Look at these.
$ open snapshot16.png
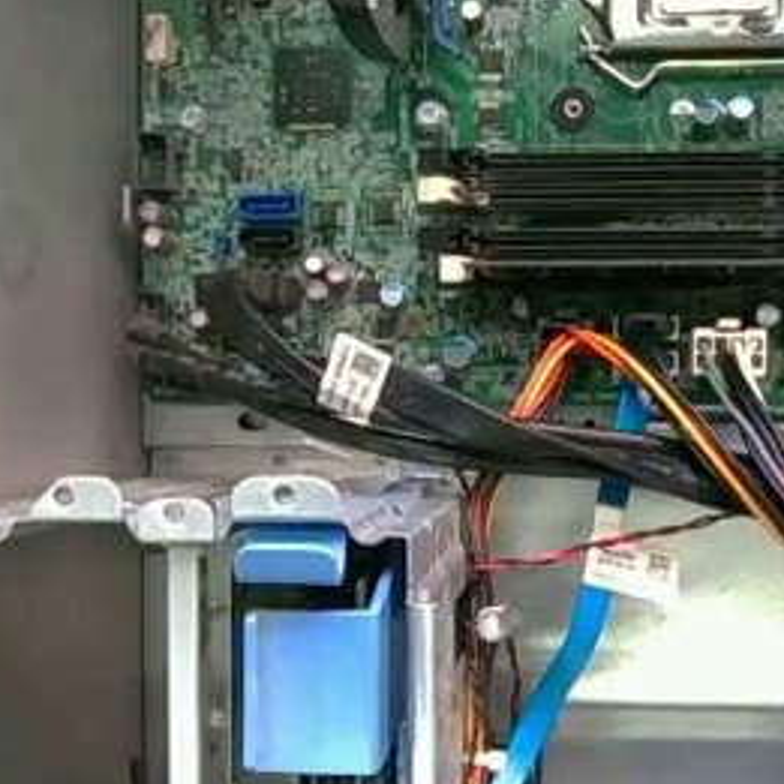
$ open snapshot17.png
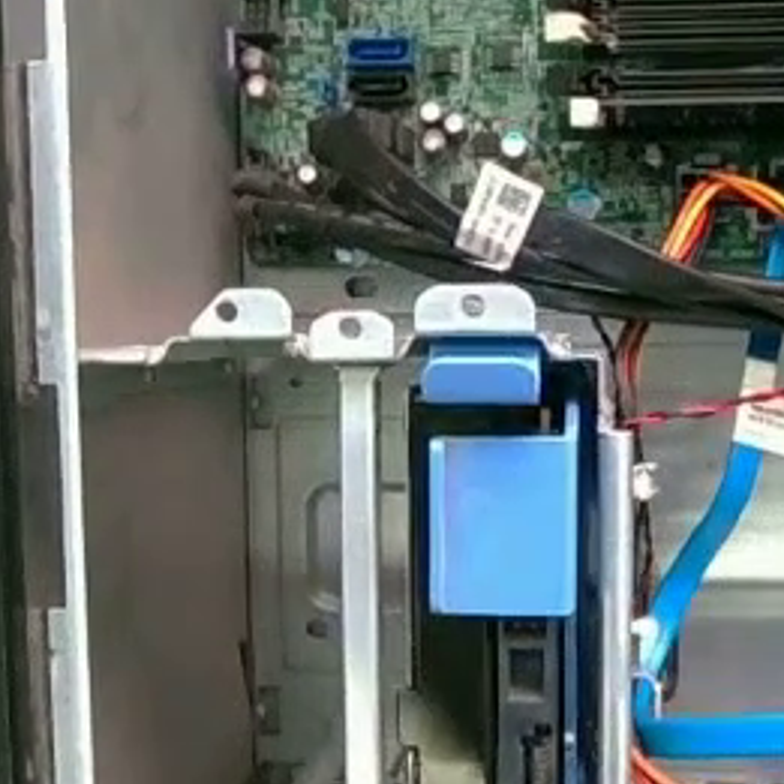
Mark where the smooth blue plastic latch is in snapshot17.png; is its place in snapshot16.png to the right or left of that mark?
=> left
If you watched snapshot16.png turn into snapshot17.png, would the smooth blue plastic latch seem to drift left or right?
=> right
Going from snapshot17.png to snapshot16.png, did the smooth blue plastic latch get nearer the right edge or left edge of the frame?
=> left edge
